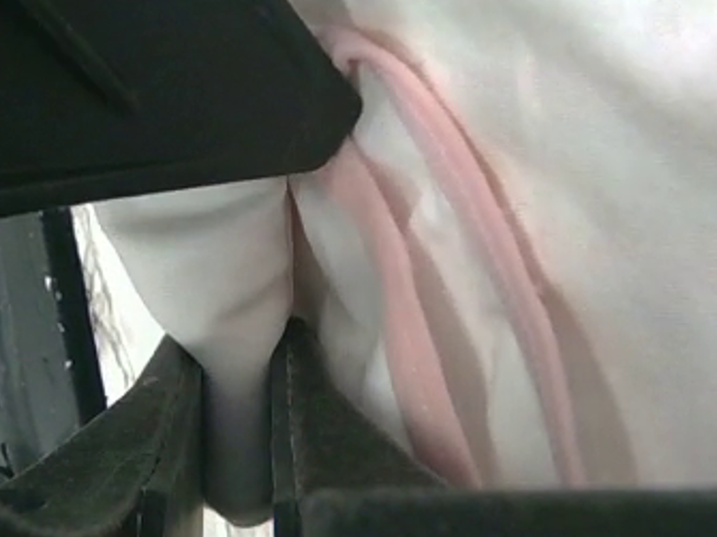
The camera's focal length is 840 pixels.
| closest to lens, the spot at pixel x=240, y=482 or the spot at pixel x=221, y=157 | the spot at pixel x=221, y=157 |
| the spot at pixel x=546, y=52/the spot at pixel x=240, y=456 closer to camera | the spot at pixel x=546, y=52 |
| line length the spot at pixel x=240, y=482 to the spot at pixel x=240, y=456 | 0.4 cm |
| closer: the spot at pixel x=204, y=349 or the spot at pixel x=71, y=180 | the spot at pixel x=71, y=180 |
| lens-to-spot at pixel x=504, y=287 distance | 11.1 cm |
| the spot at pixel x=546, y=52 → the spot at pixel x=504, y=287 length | 3.0 cm |
